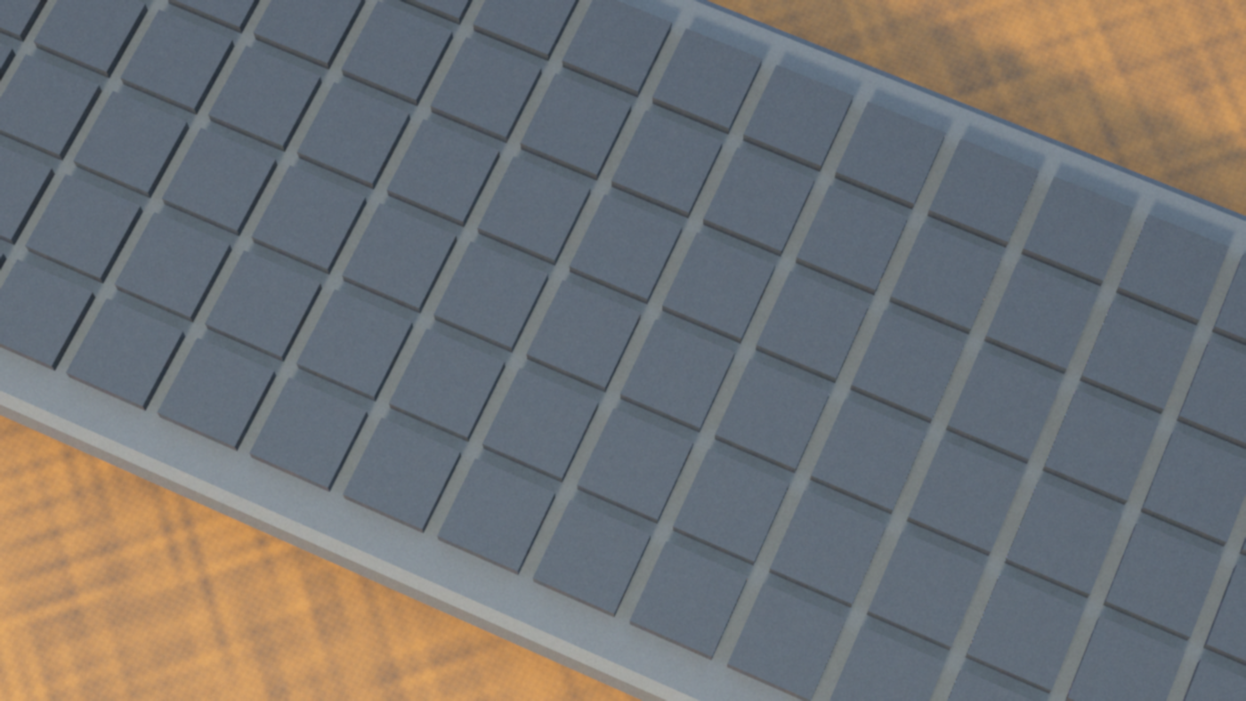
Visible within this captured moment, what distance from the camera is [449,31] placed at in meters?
0.484

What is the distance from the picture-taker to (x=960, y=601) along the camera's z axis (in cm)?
44.6

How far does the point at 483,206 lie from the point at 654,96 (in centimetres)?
3.9

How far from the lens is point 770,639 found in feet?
1.458

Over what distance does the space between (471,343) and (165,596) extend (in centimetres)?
7.4

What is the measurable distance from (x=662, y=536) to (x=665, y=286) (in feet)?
0.159

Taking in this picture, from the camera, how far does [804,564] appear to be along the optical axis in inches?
17.67

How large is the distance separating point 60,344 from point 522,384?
0.086 m

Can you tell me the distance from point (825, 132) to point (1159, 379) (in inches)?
3.07

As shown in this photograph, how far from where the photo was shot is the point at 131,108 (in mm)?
479

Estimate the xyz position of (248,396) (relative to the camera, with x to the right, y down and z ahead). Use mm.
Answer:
(-69, 8, 460)

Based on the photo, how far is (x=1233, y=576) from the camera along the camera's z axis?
0.448 m

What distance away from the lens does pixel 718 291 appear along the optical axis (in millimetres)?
466

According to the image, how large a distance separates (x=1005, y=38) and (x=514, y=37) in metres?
0.099

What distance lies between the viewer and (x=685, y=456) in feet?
1.495

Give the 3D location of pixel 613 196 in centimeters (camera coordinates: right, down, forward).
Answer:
(-0.2, -2.9, 47.6)

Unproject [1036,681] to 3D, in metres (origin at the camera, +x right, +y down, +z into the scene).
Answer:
(0.073, 0.058, 0.442)

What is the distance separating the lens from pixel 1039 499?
453 mm
